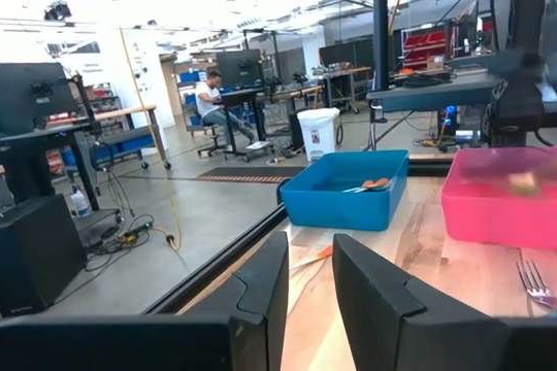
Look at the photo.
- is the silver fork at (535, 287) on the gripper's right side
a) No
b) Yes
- b)
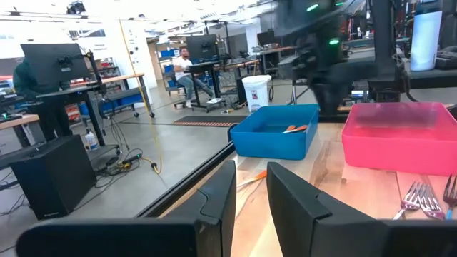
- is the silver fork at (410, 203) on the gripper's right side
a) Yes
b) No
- a)
